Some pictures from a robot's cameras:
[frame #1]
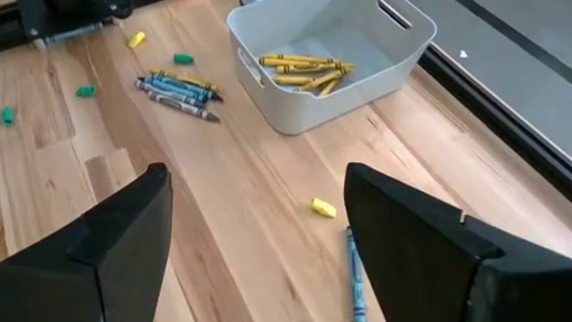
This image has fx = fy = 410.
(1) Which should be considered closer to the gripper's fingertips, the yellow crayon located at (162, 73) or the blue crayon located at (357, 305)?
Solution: the blue crayon
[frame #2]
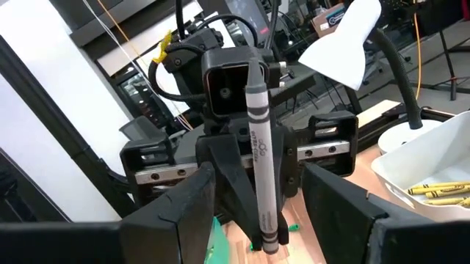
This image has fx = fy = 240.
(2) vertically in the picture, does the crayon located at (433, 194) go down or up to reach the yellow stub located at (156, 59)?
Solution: up
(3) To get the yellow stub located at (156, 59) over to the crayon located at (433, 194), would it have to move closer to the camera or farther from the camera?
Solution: farther
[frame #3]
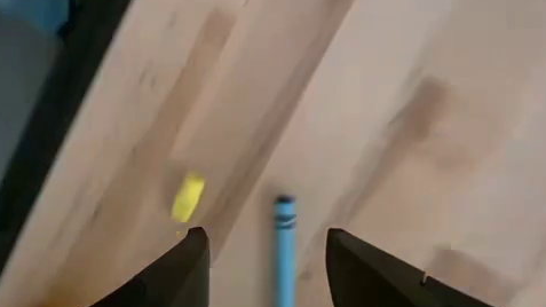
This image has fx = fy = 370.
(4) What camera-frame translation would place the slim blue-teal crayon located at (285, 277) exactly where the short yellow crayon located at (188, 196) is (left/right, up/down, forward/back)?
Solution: left 5cm, up 4cm and forward 0cm
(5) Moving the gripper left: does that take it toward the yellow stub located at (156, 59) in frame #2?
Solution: yes
